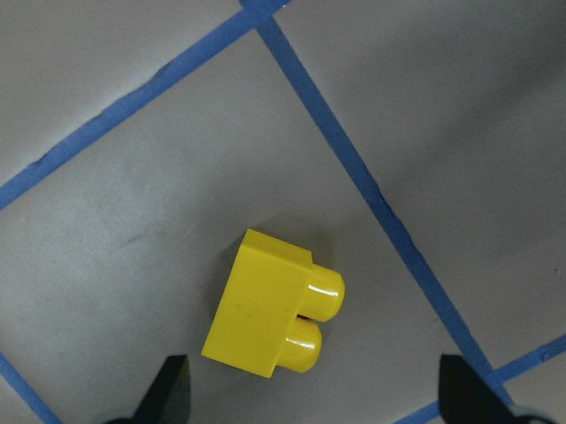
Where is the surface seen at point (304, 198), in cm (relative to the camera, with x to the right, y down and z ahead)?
(1.0, -0.8, 21.6)

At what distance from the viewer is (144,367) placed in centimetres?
24.2

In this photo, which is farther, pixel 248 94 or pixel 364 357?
pixel 364 357

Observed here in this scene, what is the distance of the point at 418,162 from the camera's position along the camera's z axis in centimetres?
20.9

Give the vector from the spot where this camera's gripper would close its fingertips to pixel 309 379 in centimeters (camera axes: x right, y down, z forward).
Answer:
(0.1, 4.0, 8.0)

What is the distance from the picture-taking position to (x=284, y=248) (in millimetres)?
208

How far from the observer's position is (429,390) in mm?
238

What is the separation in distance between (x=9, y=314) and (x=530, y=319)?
0.296 meters

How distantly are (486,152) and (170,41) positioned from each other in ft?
0.548

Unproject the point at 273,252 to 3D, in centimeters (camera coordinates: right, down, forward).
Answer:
(-0.6, 1.9, 19.7)

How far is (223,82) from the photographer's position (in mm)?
205

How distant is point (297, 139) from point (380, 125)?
42 millimetres

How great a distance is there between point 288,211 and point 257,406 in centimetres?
12.1

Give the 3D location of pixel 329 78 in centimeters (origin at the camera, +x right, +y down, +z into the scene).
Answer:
(2.2, -6.7, 20.2)

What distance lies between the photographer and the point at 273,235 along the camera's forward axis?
221mm

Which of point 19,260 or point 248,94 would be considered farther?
point 19,260

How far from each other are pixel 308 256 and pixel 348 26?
114 millimetres

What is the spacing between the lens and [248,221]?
22.0 centimetres

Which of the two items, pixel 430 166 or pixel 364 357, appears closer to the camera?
pixel 430 166

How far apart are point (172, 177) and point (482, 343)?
193mm

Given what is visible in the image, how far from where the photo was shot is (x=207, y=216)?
221 millimetres

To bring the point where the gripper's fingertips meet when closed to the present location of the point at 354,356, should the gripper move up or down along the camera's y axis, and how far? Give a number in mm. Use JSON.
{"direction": "down", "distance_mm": 24}

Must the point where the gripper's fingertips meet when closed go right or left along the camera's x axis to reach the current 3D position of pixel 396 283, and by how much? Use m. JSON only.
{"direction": "right", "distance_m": 0.048}

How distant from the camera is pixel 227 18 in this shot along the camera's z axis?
7.81 inches

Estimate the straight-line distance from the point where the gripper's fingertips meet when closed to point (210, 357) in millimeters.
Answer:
68
